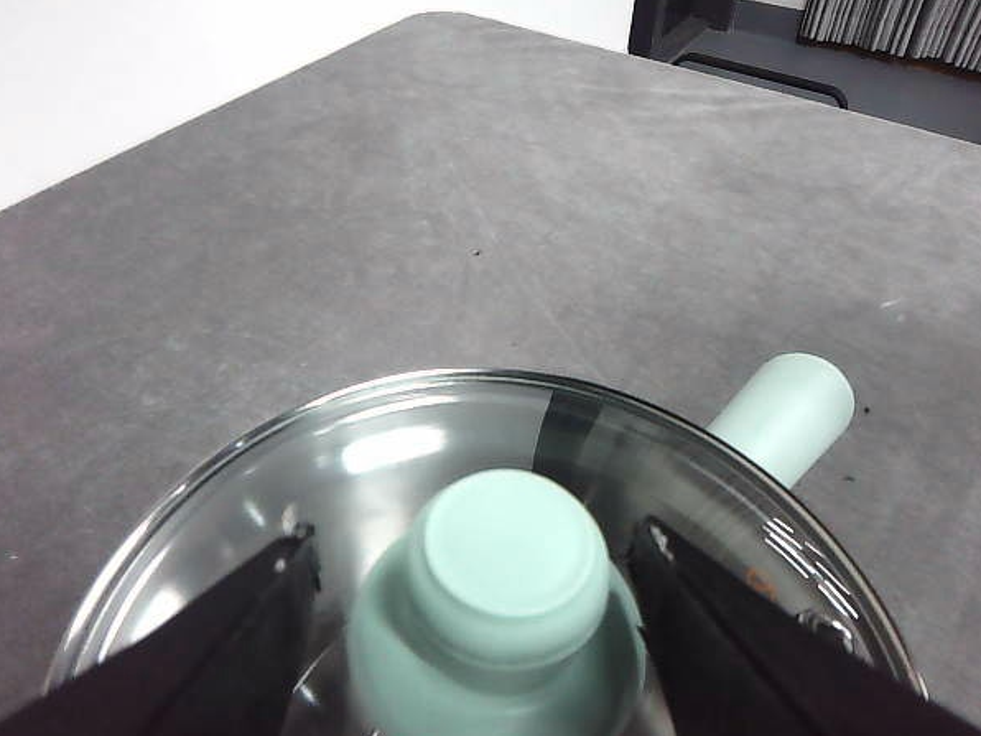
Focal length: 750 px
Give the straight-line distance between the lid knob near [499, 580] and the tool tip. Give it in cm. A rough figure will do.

approximately 2 centimetres

